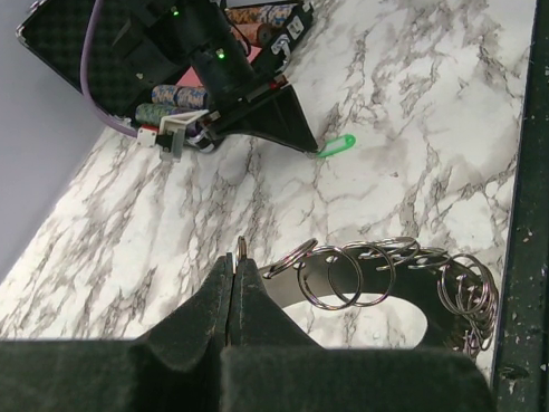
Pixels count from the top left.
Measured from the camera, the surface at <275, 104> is 47.5 cm away.
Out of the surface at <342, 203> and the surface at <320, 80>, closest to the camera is the surface at <342, 203>.
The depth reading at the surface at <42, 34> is 67.3 cm.
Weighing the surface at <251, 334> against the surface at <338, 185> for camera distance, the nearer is the surface at <251, 334>.
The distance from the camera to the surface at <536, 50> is 46.6 cm.
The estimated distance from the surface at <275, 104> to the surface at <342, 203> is 12.9 cm.
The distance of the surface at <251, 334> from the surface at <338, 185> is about 40.4 cm.
